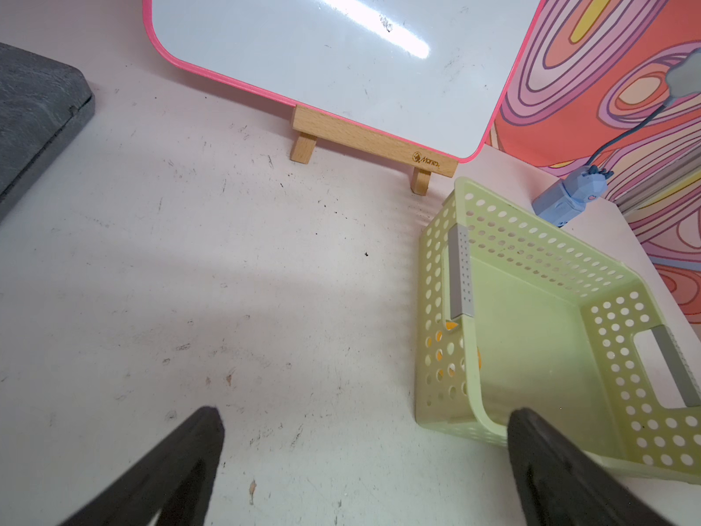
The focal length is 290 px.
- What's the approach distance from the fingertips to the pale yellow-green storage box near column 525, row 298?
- Around 9.8in.
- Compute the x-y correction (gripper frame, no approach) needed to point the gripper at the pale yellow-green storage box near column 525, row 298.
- Right by 7.9in, down by 4.8in.
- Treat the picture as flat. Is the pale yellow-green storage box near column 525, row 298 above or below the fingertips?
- Above.
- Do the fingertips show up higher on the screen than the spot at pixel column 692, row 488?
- Yes.
